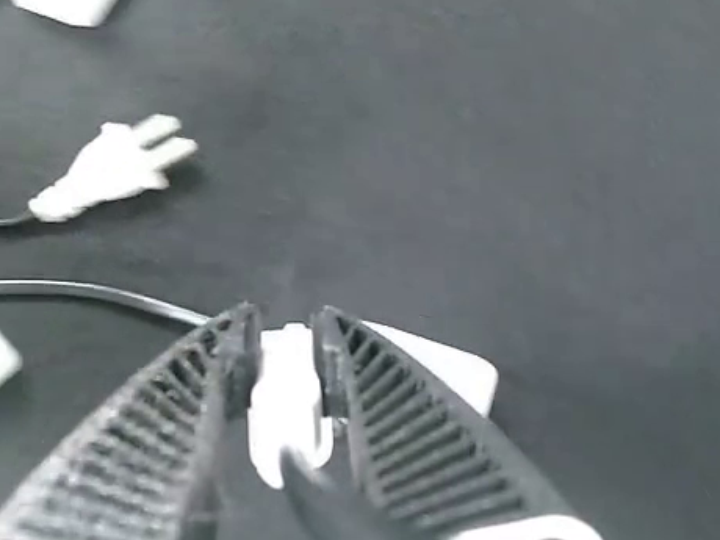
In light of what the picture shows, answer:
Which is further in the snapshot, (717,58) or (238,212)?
(717,58)

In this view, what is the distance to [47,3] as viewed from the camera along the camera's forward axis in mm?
255

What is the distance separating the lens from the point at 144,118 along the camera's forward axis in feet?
0.813

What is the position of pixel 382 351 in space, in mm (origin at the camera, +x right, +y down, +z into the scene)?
(4, 13, 117)

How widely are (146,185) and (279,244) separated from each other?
0.159 feet

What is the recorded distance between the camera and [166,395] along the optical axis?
106mm

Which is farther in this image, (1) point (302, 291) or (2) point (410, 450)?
(1) point (302, 291)

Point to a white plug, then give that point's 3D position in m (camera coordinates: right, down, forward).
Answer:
(276,406), at (-0.014, 0.023, 0.120)

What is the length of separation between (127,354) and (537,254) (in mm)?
135

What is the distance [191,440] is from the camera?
9.6 cm

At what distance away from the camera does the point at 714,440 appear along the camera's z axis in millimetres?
218

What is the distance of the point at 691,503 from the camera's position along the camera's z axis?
212 mm

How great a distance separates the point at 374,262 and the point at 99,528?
158 mm

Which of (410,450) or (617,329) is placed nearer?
(410,450)

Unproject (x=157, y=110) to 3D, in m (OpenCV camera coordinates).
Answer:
(-0.072, -0.057, 0.249)

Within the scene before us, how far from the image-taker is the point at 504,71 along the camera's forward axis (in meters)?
0.261

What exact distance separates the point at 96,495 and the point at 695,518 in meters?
0.183

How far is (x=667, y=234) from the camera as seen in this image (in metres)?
0.240
